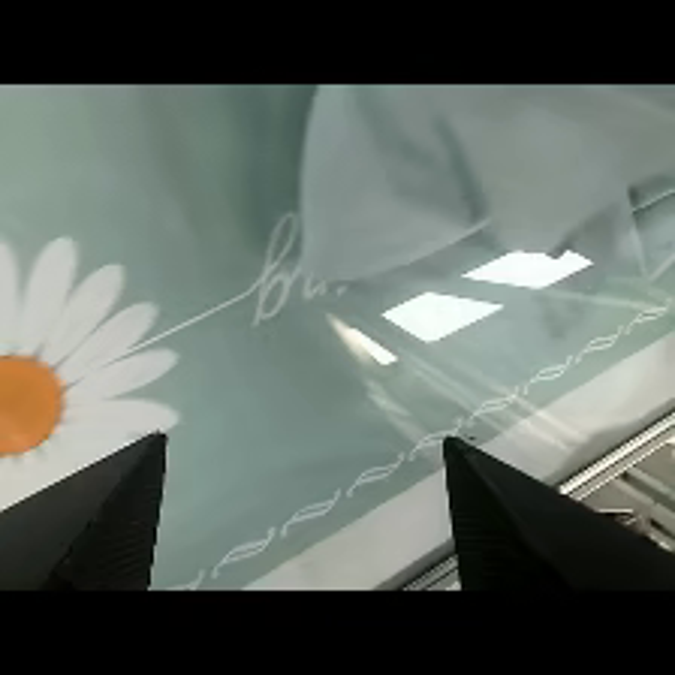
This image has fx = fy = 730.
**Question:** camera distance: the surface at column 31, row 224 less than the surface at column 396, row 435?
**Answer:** yes

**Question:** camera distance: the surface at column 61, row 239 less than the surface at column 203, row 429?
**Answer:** yes

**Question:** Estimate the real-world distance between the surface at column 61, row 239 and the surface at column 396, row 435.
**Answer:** I get 17.3 cm.

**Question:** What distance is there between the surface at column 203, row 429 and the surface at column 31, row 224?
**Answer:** Approximately 10.3 cm.

